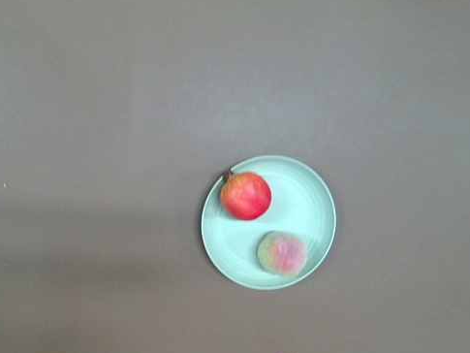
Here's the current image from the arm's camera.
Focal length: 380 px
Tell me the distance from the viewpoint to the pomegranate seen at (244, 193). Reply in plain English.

The pomegranate seen at (244, 193) sits 22.3 inches from the camera.

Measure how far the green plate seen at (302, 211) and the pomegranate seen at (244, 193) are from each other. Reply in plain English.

The estimated distance from the pomegranate seen at (244, 193) to the green plate seen at (302, 211) is 5.2 inches.

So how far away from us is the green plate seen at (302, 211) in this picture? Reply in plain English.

The range from the camera to the green plate seen at (302, 211) is 25.0 inches.

